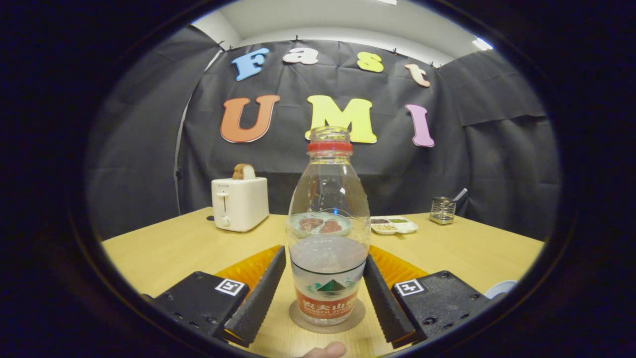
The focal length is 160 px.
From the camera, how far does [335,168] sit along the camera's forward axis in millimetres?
108

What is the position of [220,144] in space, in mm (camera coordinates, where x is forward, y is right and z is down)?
(664, -499, -230)

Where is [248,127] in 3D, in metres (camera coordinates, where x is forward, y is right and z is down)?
(0.680, -0.358, -0.321)

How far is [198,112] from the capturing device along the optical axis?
62.5cm

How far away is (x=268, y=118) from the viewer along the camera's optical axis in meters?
0.689

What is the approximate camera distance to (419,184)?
2.452 feet

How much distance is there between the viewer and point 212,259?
0.221 m

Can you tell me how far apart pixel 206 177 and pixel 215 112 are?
16.17 inches

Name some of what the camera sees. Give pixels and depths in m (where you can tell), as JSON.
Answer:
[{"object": "white divided dish", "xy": [395, 225], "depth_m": 0.447}, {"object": "white toaster", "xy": [240, 204], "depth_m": 0.385}, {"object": "clear plastic bottle", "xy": [327, 238]}, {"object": "wooden table", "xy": [169, 248]}, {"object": "small metal holder", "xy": [442, 209], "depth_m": 0.475}, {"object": "round brown coaster", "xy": [298, 319]}]

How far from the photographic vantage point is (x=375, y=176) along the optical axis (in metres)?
0.724

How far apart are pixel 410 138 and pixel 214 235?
3.114 feet

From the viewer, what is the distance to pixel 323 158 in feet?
0.361

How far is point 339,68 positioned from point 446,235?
3.566 feet

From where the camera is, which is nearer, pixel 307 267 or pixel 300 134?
pixel 307 267

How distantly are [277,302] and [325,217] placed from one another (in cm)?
17.1

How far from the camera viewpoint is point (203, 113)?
0.636 meters

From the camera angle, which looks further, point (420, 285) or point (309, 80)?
point (309, 80)

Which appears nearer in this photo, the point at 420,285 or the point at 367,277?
the point at 420,285
